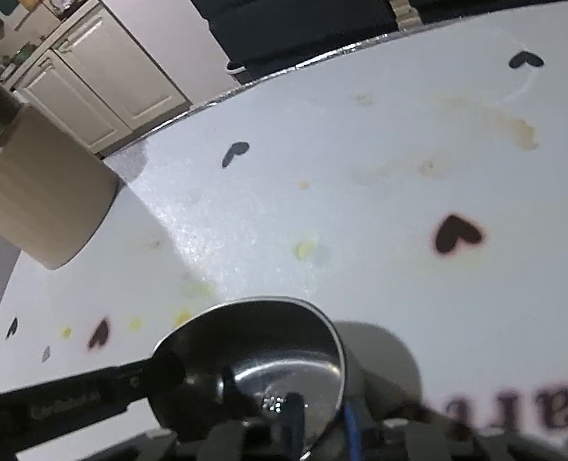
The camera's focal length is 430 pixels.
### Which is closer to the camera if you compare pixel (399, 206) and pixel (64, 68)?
pixel (399, 206)

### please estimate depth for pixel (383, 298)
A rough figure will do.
about 0.22 m

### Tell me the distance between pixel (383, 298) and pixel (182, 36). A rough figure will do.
about 1.94 m

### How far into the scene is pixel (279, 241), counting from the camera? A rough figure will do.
about 0.29 m

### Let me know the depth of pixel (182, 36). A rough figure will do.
about 1.84 m

